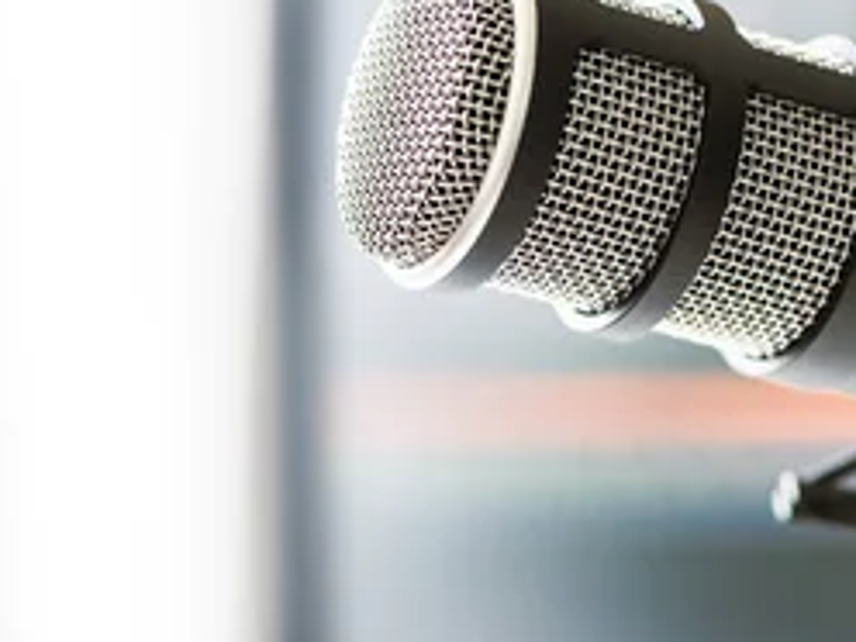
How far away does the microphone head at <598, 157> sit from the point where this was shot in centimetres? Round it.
Approximately 58 centimeters.
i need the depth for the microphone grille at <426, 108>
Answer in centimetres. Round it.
Roughly 59 centimeters.
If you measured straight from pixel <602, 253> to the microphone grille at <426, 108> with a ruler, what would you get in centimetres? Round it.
Close to 3 centimeters.
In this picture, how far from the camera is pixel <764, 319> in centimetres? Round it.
62 centimeters or so.
